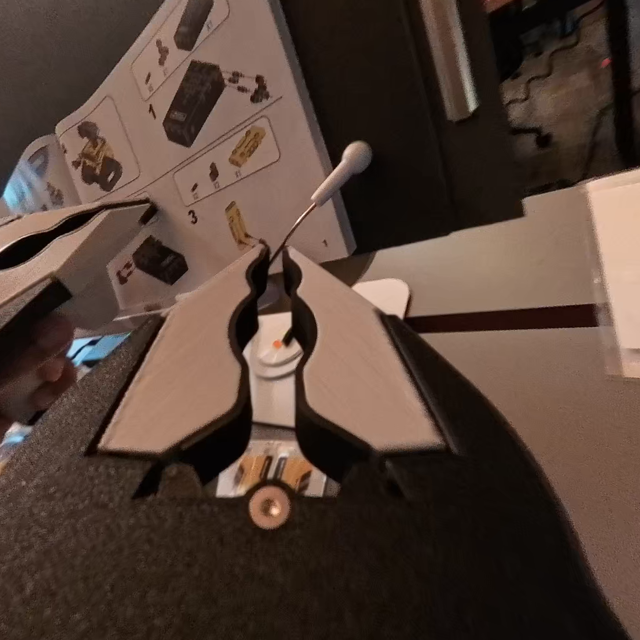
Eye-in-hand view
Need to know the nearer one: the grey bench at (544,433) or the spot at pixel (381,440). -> the spot at pixel (381,440)
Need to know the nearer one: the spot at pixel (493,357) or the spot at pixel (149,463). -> the spot at pixel (149,463)
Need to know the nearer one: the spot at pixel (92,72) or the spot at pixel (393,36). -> the spot at pixel (393,36)
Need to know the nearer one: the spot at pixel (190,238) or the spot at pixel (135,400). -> the spot at pixel (135,400)
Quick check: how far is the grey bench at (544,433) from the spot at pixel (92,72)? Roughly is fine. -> 32 cm
